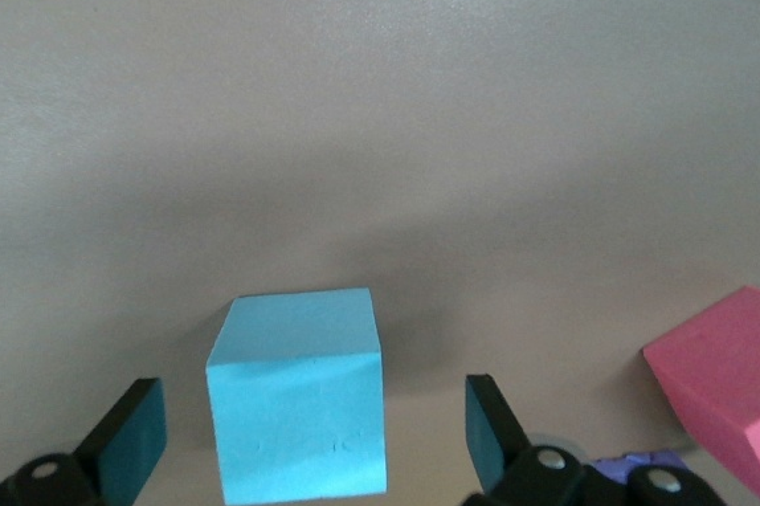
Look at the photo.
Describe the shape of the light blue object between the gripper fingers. Roughly a cube
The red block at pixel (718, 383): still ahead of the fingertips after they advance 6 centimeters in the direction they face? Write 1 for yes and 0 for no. 0
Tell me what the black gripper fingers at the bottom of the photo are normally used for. They are used for grasping and holding objects.
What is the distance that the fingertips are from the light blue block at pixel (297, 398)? 2 centimeters.
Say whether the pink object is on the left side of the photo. No, the pink object is on the right side.
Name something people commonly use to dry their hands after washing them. A towel
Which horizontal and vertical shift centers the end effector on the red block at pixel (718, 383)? Right 16 centimeters, then down 2 centimeters.
